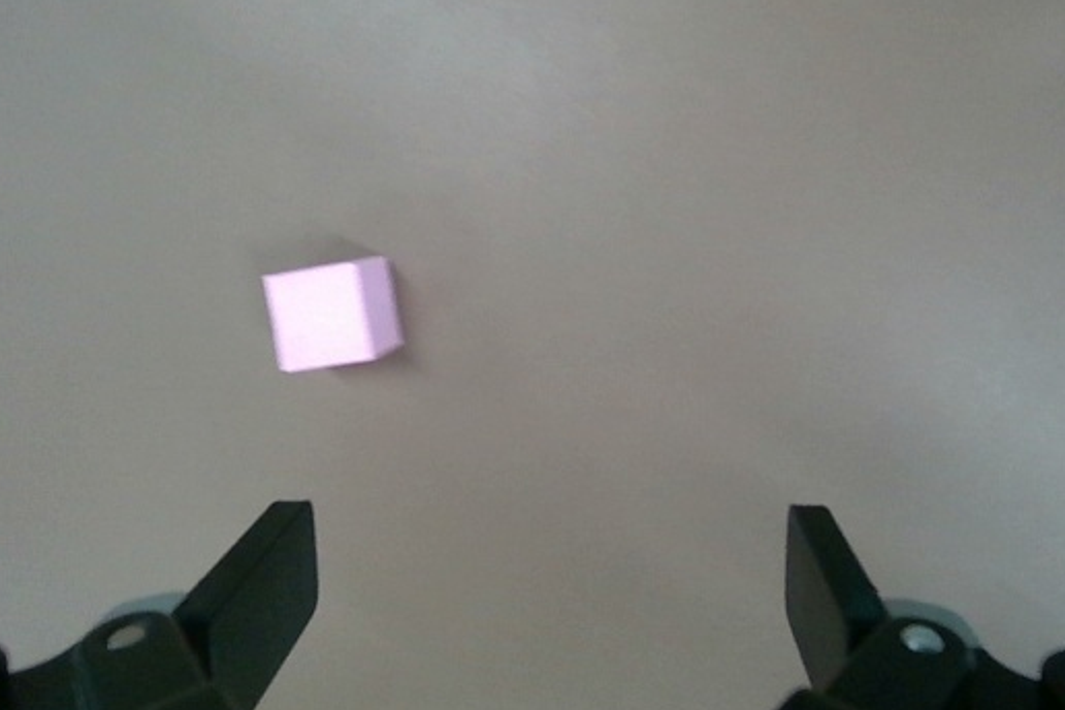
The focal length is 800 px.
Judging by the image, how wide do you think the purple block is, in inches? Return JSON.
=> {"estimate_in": 3.1}
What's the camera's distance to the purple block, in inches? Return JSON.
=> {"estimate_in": 19.7}
